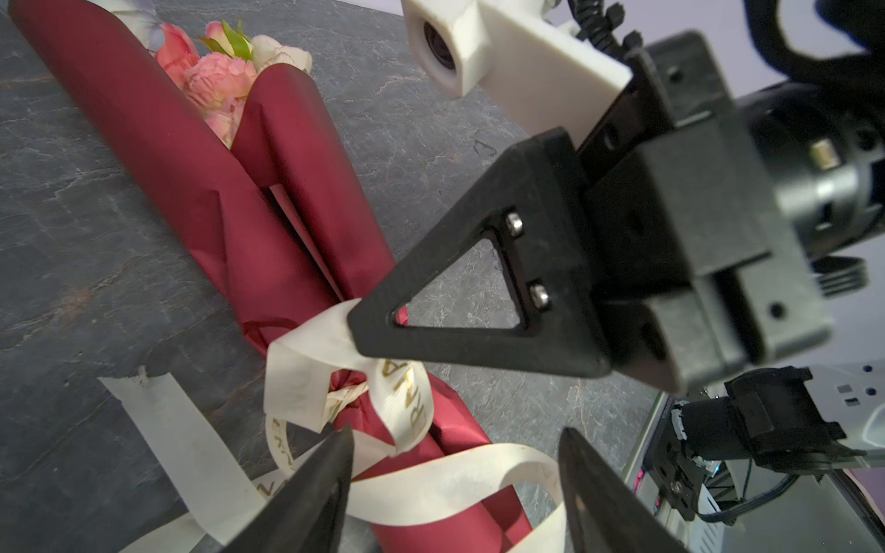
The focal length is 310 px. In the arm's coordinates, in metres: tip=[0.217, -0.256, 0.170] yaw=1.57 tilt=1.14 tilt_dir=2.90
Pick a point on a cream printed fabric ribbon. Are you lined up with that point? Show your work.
Cream printed fabric ribbon: pixel (204, 455)
Where the gripper would land if lowered vertically: (334, 482)
Offset right in the picture ≈ -0.077 m
Offset up in the picture ≈ 0.011 m
Picture right, in the arm's axes = (cos(yaw), sin(yaw)) = (cos(1.57), sin(1.57)) = (0.001, 1.000)
Picture up, in the arm's axes = (-sin(yaw), cos(yaw)) = (-1.000, 0.001)
Move = offset right × picture right + offset up × picture up = -0.077 × (0.001, 1.000) + 0.011 × (-1.000, 0.001) = (-0.011, -0.077) m
Goal = tip + move = (0.217, -0.256) + (-0.011, -0.077) = (0.206, -0.333) m
Distance to move = √((-0.011)² + (-0.077)²) = 0.078 m
Lined up (within 0.02 m)? 0.078 ≥ 0.02, so no
